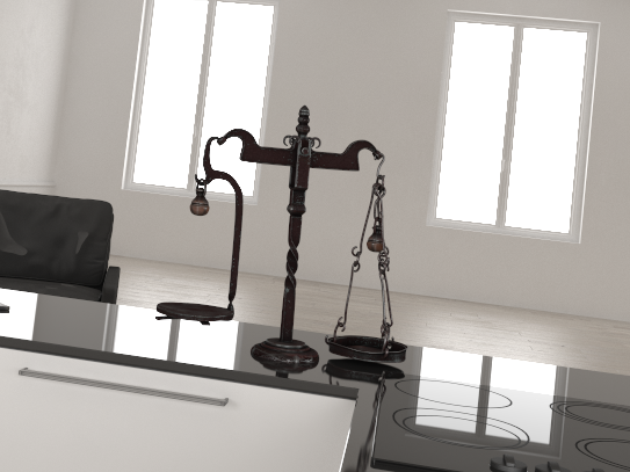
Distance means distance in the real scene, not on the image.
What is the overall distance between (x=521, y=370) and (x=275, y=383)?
0.63 m

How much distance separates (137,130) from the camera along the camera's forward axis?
42.3 ft

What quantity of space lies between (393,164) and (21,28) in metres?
4.68

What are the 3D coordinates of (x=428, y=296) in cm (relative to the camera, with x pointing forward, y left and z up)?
(1246, -133, -69)

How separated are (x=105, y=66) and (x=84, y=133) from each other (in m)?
0.90

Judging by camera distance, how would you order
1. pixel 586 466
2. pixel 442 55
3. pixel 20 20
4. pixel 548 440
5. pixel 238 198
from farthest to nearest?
pixel 442 55
pixel 20 20
pixel 238 198
pixel 548 440
pixel 586 466

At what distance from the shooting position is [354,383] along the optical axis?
6.03 ft

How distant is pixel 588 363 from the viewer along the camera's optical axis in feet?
28.4

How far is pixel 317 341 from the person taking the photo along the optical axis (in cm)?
224

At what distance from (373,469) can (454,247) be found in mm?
11279

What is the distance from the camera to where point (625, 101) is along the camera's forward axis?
12.2m

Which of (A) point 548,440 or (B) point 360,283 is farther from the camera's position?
(B) point 360,283

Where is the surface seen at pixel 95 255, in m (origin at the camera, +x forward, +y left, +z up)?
(5.83, 1.25, -0.11)

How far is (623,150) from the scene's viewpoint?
1225cm

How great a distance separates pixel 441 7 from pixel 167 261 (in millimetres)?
4592

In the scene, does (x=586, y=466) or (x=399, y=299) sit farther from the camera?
(x=399, y=299)

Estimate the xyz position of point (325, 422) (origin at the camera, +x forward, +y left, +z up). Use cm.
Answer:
(180, -2, -31)

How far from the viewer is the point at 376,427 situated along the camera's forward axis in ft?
4.93

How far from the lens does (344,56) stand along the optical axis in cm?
1249

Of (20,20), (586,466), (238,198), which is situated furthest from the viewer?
(20,20)

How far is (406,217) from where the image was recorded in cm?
1251

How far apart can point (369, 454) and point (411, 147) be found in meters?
11.2

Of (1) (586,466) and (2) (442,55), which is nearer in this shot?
(1) (586,466)
